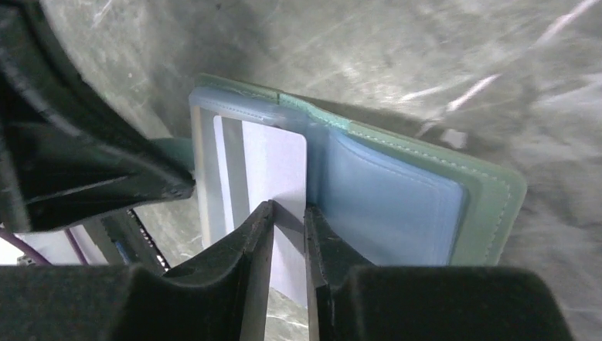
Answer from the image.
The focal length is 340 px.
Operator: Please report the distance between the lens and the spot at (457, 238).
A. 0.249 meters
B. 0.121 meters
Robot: B.
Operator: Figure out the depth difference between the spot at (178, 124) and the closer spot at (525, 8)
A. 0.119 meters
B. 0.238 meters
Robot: A.
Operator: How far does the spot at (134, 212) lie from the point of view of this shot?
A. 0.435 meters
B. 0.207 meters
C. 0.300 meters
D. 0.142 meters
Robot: C.
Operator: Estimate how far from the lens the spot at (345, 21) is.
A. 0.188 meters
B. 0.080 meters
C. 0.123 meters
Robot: C.
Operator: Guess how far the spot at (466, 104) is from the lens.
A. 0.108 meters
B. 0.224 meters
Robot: A.
